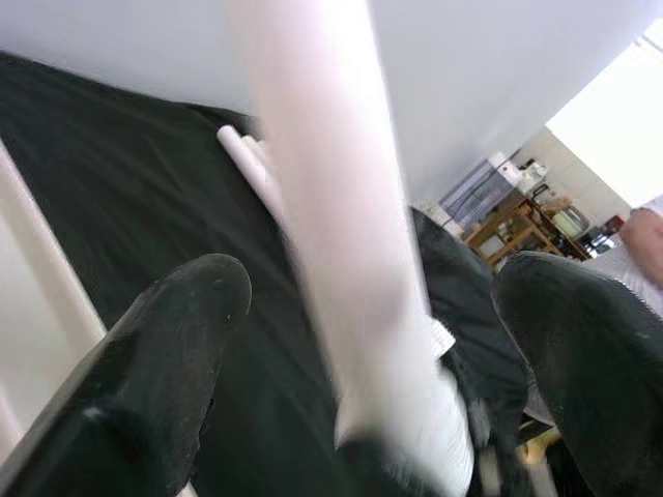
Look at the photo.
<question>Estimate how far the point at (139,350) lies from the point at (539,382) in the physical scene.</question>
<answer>7.5 cm</answer>
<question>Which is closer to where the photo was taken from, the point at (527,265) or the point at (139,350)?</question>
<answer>the point at (139,350)</answer>
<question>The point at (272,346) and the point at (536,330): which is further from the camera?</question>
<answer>the point at (272,346)</answer>
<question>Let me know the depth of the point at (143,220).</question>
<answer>37.3 cm</answer>
